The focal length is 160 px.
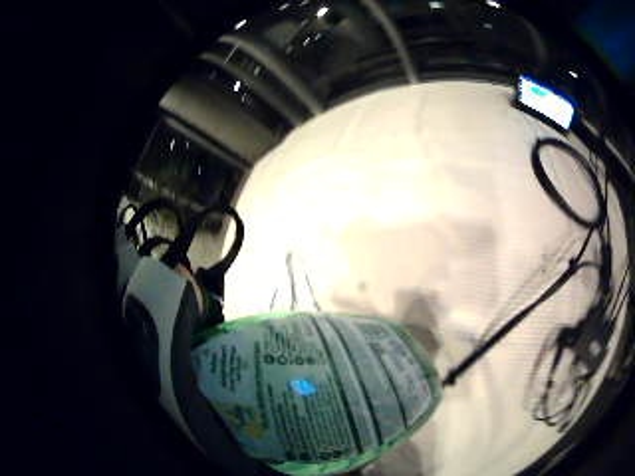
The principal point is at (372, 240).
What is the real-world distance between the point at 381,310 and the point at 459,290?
0.08m

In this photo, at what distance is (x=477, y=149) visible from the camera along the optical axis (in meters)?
0.17

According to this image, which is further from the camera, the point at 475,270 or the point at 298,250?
the point at 298,250

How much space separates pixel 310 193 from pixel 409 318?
0.924 ft

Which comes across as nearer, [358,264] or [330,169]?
[358,264]

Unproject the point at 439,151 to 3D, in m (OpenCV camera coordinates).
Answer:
(0.099, -0.130, 0.203)

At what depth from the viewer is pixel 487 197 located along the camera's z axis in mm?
154

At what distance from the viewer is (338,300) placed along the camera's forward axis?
19.6 cm

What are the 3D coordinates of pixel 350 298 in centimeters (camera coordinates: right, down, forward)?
(-2.7, 7.2, 19.0)

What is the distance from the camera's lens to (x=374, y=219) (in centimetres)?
21.5

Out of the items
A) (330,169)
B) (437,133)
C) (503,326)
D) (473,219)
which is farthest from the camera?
(330,169)

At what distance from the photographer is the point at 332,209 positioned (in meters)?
0.26

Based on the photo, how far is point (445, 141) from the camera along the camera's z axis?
0.670ft

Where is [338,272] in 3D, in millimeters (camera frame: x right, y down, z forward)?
(-45, 43, 210)

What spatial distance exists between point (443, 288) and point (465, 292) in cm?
2.3

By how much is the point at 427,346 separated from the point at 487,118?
354 millimetres

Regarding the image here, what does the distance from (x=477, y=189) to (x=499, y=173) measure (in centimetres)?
4.3

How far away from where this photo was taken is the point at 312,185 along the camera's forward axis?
311 millimetres

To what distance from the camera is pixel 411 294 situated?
0.16m

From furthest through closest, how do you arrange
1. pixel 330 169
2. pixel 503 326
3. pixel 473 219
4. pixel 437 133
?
pixel 330 169, pixel 437 133, pixel 473 219, pixel 503 326

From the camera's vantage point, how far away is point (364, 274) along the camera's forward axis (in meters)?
0.19

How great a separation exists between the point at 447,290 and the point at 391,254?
0.242 feet

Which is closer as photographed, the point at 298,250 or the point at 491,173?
the point at 491,173
